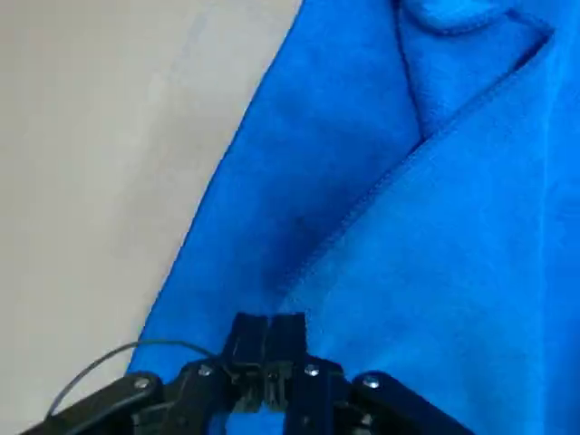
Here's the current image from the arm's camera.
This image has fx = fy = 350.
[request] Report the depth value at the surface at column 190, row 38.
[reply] 17.0 cm.
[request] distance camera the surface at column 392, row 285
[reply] 19.3 cm.
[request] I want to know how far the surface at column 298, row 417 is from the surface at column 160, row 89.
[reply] 15.9 cm.
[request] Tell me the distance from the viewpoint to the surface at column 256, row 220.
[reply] 18.7 cm.
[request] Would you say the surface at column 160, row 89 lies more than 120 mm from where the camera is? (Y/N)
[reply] Y.
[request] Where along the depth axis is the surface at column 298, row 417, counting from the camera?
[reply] 8.3 cm.
